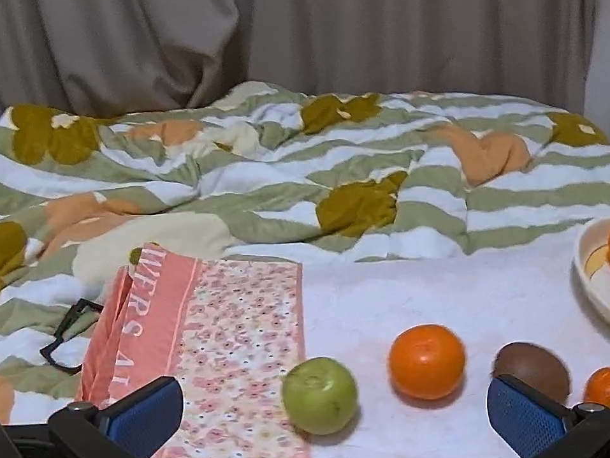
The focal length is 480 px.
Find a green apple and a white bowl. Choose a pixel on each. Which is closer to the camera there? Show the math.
Green apple: pixel (319, 395), depth: about 30.5 cm
White bowl: pixel (600, 303), depth: about 36.7 cm
Depths: 30.5 < 36.7
Closer to the camera: green apple
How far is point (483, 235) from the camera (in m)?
0.81
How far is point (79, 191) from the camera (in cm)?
88.9
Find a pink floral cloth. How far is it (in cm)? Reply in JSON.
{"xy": [233, 376], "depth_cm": 37.1}
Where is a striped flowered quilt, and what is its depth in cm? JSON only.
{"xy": [208, 185], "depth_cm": 95.3}
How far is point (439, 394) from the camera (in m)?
0.33
